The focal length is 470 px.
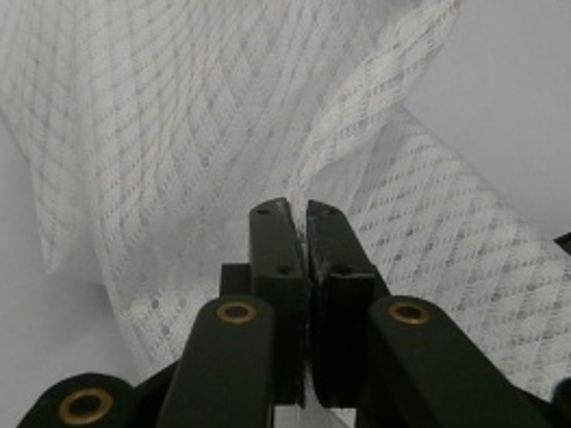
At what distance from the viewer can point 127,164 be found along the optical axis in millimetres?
160

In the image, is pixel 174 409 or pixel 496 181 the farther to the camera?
pixel 496 181

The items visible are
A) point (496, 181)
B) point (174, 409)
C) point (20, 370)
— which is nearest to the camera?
point (174, 409)

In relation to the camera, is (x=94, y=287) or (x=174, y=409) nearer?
(x=174, y=409)

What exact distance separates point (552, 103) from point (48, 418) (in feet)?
1.18

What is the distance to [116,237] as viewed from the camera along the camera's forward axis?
0.511 feet

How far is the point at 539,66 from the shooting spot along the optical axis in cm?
34.7

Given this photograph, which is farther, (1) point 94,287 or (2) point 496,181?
(2) point 496,181

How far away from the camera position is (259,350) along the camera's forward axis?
0.07m

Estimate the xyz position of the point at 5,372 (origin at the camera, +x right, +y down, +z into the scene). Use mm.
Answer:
(-96, 55, 152)

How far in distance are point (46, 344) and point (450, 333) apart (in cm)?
14.5

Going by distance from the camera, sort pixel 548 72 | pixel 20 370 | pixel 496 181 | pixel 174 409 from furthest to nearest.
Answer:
pixel 548 72, pixel 496 181, pixel 20 370, pixel 174 409

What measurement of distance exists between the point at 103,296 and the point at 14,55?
0.382 feet

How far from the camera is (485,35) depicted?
13.69 inches

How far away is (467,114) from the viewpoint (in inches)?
11.77

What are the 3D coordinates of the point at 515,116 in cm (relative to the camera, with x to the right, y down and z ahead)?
(14.4, -6.1, 31.2)

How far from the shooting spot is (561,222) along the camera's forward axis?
0.28 m

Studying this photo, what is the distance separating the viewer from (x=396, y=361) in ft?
0.21

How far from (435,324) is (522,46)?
0.34 metres

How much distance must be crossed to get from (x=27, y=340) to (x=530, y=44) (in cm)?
37.2

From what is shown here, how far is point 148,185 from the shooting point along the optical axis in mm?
161

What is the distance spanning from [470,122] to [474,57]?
6.3cm

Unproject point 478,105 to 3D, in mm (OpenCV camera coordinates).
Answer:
(119, -67, 306)
